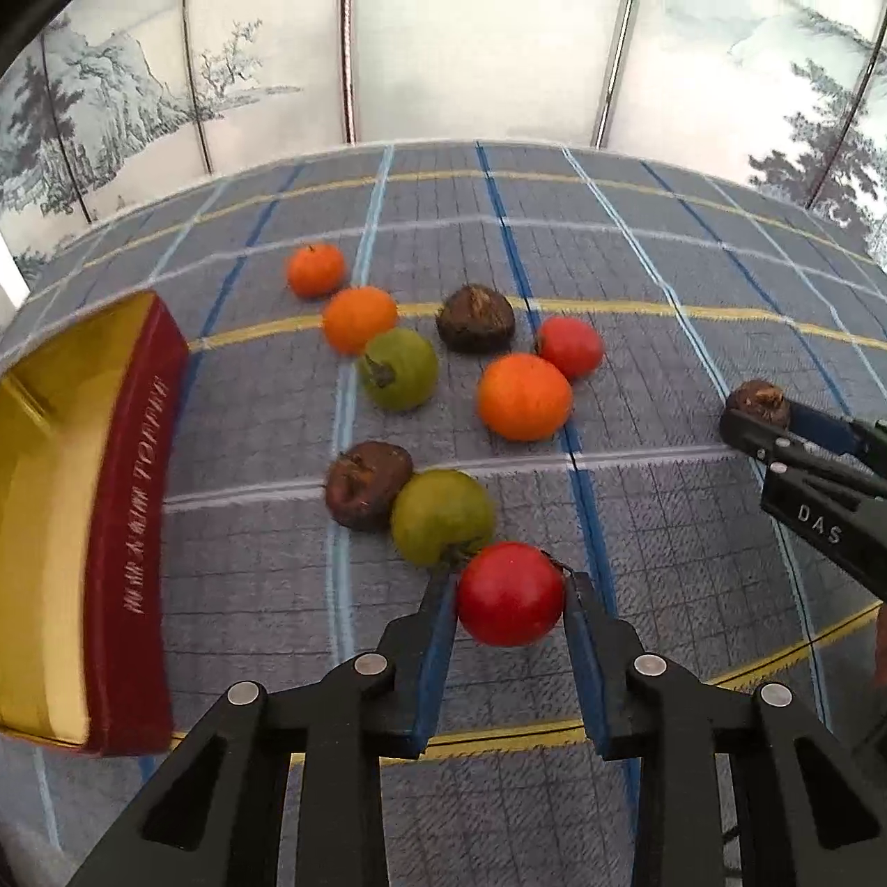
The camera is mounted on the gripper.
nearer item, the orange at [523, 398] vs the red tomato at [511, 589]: red tomato
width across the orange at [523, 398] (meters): 0.040
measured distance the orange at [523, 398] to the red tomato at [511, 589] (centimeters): 8.4
